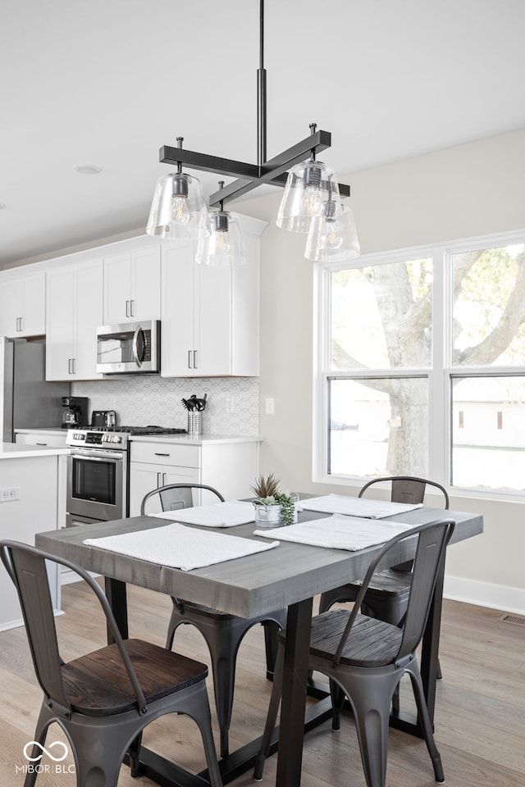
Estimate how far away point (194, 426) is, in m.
5.207
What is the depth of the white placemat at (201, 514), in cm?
243.4
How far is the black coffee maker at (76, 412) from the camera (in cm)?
641.4
